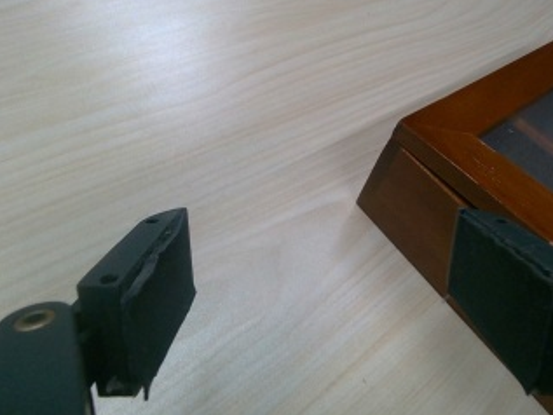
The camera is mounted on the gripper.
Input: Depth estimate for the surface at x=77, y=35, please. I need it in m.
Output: Somewhere near 0.25 m.
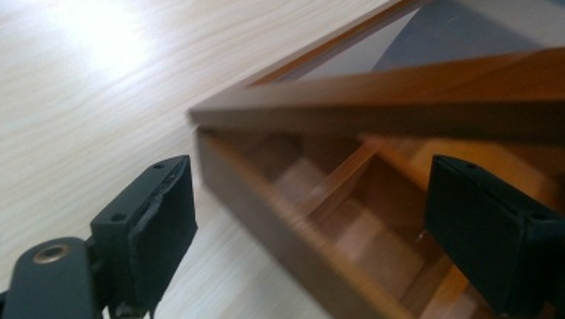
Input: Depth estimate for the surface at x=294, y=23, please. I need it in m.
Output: Somewhere near 0.32 m.
